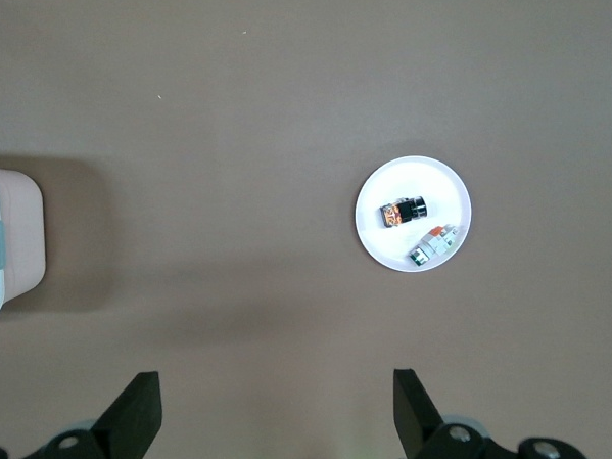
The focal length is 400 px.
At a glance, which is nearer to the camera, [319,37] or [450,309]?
[319,37]

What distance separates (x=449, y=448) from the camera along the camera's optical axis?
9.8cm

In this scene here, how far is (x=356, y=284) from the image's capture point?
0.660 metres

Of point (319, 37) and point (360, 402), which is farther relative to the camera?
point (360, 402)

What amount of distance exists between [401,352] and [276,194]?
34.1cm

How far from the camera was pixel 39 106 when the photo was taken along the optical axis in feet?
2.042

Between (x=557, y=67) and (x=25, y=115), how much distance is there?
2.784 feet

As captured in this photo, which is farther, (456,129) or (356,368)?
(356,368)

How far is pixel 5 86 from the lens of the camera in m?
0.618

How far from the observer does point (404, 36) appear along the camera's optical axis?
61.6cm

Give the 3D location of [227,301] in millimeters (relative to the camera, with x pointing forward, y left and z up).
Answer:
(661, 132, -120)

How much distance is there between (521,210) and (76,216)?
28.82 inches

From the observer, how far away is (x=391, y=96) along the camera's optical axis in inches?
24.66

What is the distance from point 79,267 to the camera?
652mm

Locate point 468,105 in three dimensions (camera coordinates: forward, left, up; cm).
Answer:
(62.9, -25.8, 19.7)

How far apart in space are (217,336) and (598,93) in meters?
0.734

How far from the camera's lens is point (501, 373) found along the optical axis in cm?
68.0

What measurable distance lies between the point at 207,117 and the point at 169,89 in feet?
0.243

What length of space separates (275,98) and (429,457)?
0.597 m

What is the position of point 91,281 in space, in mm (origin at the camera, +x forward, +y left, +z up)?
(655, 360, -87)

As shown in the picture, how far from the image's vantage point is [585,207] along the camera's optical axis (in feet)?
2.128
